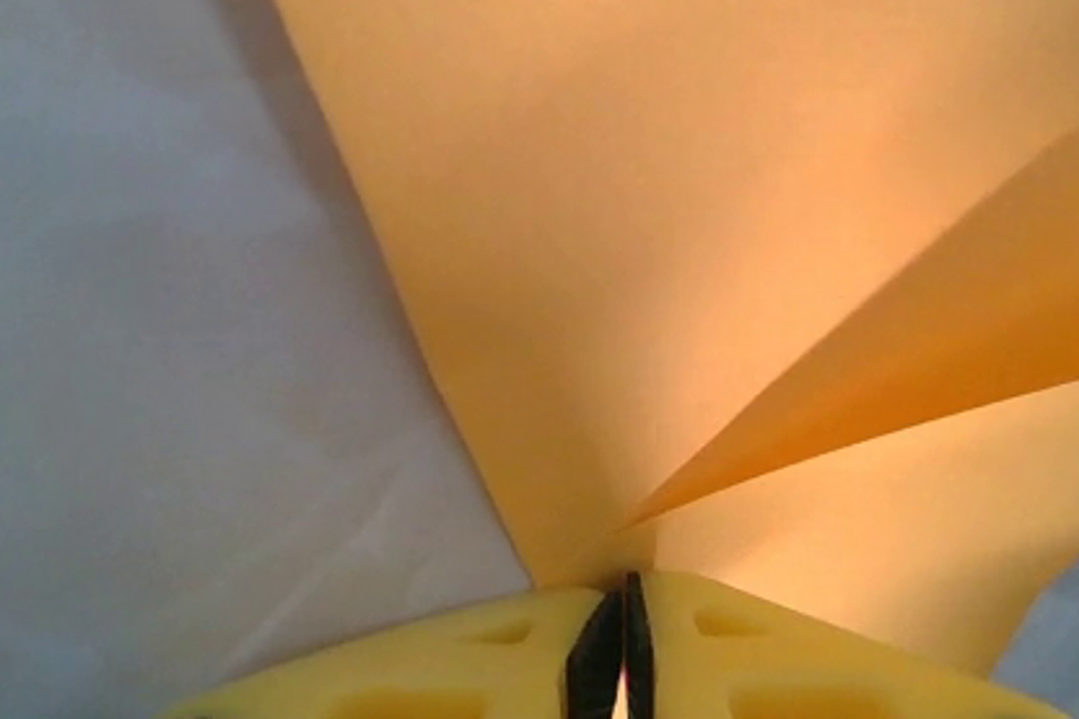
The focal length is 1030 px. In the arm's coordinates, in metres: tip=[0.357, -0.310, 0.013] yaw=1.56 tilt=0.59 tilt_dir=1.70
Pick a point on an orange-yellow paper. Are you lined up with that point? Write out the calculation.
Orange-yellow paper: pixel (841, 27)
Spot straight below the gripper: (606, 617)
Gap right in the image ≈ 0.019 m
Gap up in the image ≈ 0.052 m
Image right, in the arm's axes = (cos(yaw), sin(yaw)) = (cos(1.56), sin(1.56)) = (0.011, 1.000)
Image up, in the arm's axes = (-sin(yaw), cos(yaw)) = (-1.000, 0.011)
Move = gap right · image right + gap up · image up = 0.019 · (0.011, 1.000) + 0.052 · (-1.000, 0.011) = (-0.052, 0.020) m
Target = tip + move = (0.357, -0.310) + (-0.052, 0.020) = (0.305, -0.290) m
Distance to move = √((-0.052)² + 0.020²) = 0.056 m
Lined up (within 0.02 m)? 0.056 ≥ 0.02, so no
